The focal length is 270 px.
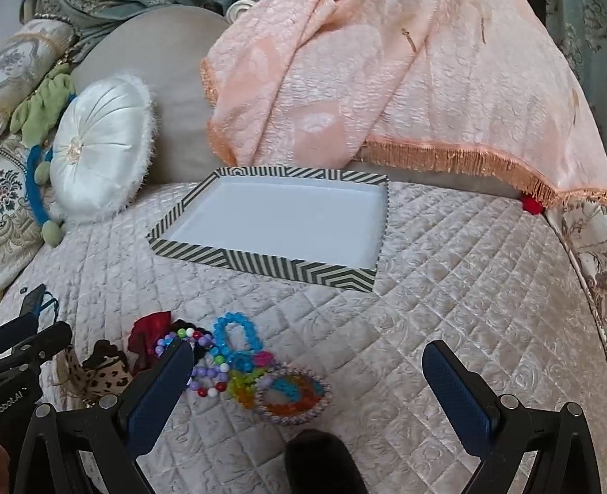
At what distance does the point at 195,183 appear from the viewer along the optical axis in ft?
2.01

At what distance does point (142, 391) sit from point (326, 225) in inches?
13.65

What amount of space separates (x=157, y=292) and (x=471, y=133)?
554 mm

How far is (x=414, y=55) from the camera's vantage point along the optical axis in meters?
0.35

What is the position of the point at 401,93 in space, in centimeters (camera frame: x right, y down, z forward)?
(16.3, -26.1, 38.7)

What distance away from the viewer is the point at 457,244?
0.34 metres

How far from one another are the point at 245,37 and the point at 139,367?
59.4 centimetres

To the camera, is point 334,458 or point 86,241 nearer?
point 334,458

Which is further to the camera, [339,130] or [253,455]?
[339,130]

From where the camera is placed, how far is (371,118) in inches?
16.23

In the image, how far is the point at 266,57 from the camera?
0.42 meters

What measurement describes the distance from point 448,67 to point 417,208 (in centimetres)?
26.4

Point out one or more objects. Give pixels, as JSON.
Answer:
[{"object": "bangle", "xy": [292, 391]}]

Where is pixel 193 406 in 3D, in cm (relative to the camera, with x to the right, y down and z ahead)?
(-10.2, 14.4, 20.5)

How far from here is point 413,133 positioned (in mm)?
413

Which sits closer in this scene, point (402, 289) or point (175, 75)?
point (402, 289)

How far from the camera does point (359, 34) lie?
40.6 centimetres

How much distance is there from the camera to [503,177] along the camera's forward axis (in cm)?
40.7
